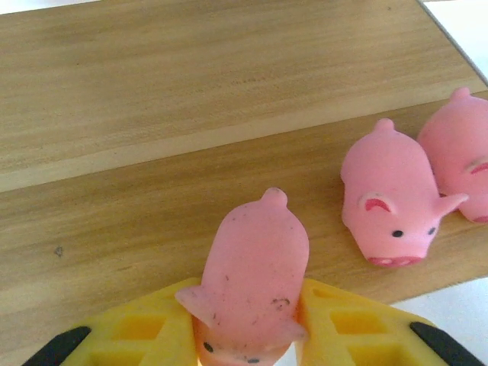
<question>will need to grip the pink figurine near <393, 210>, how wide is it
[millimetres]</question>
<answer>40 mm</answer>
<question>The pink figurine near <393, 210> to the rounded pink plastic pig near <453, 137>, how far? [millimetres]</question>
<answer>43 mm</answer>
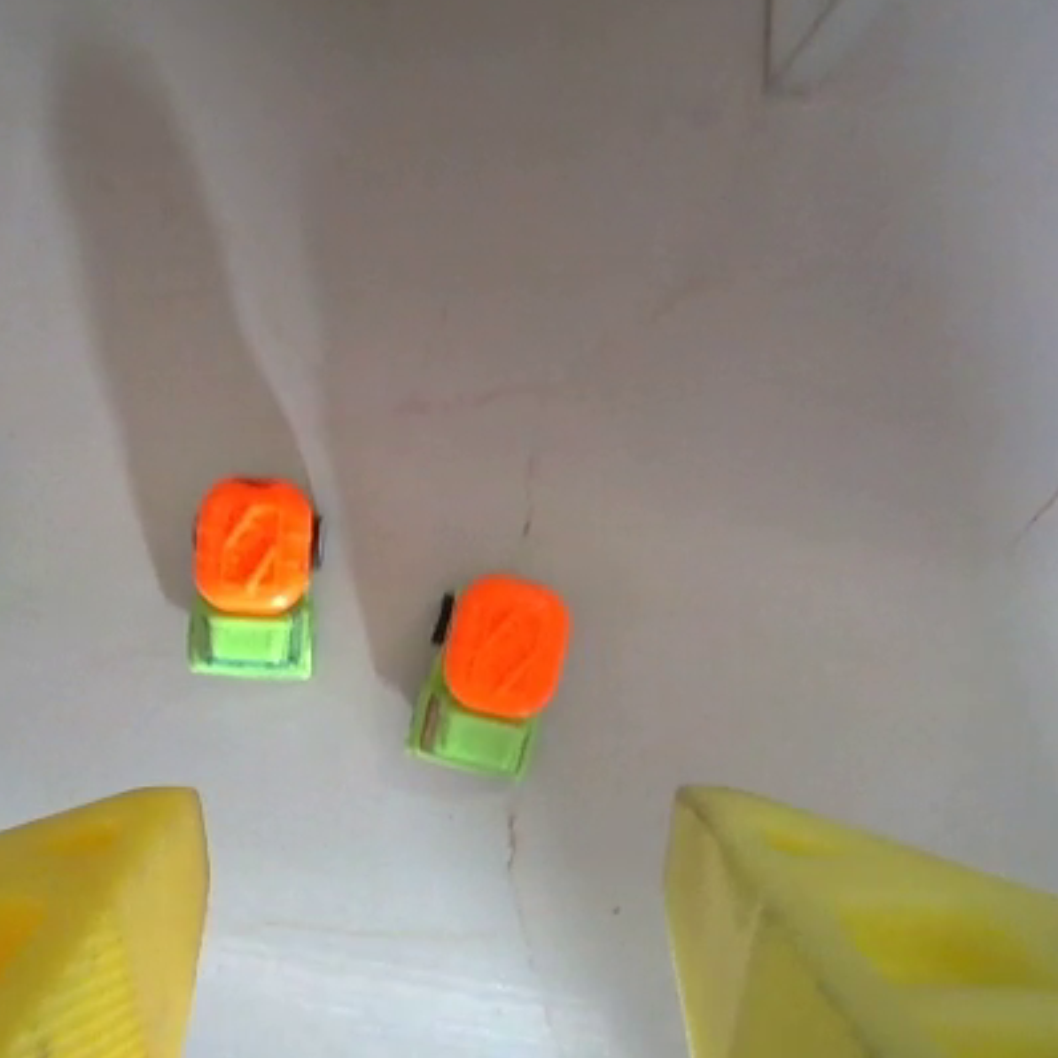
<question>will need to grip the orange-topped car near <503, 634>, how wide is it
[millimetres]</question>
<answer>26 mm</answer>
